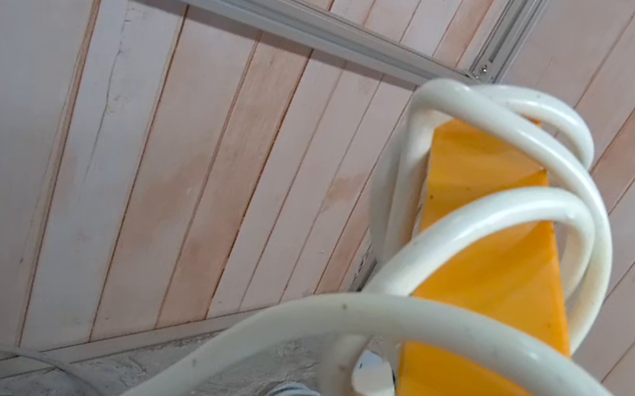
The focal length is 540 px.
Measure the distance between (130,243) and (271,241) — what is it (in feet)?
0.57

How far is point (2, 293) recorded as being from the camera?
22.32 inches

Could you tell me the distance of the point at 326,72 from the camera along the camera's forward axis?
0.64 metres

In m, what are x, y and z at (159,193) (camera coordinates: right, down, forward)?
(-0.143, 0.000, 0.608)

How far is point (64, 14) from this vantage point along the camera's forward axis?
1.557 feet

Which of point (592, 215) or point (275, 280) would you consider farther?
point (275, 280)

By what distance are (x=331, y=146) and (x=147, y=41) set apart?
0.825ft

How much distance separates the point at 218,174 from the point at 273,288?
219 millimetres

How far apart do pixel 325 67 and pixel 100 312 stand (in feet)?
1.10

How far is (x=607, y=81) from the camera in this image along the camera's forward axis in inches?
26.24

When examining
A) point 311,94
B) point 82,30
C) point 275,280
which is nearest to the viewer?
point 82,30

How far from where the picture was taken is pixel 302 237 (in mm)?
777

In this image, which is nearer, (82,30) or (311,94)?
(82,30)

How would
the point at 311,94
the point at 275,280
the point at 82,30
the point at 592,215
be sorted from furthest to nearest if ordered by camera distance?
1. the point at 275,280
2. the point at 311,94
3. the point at 82,30
4. the point at 592,215

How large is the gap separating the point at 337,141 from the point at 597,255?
60.9 centimetres

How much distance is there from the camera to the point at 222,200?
0.66 metres

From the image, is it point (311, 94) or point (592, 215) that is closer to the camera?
point (592, 215)

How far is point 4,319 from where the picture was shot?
0.58 m

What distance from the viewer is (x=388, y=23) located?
65.0 cm

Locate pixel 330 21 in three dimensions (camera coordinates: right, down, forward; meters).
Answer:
(0.019, -0.156, 0.559)

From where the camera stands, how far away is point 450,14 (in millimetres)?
694

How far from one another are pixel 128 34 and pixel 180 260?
248 mm

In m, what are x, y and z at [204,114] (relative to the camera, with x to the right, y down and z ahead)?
(-0.098, -0.071, 0.587)
